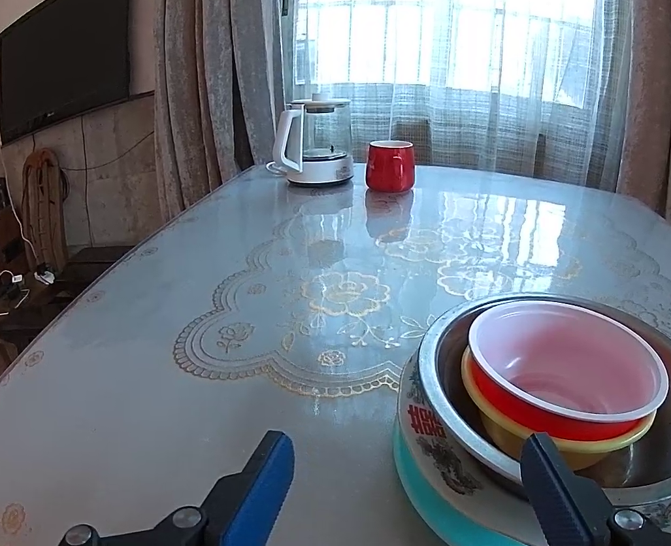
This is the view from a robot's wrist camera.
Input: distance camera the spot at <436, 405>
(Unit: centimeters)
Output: 16.1 cm
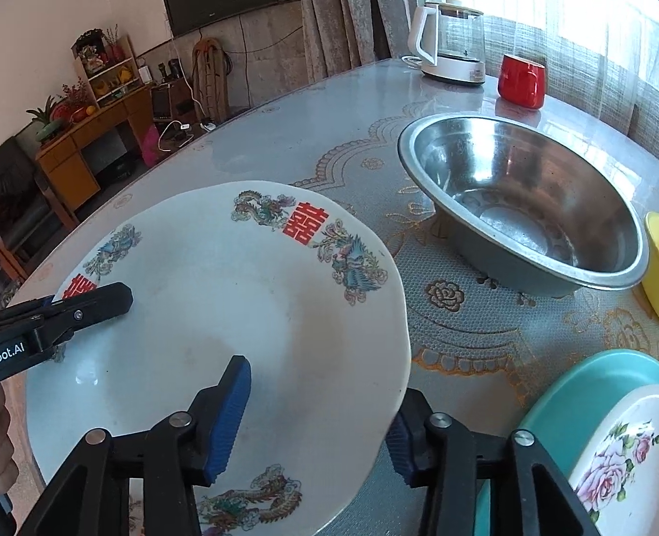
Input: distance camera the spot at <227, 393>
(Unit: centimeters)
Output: 8.5 cm
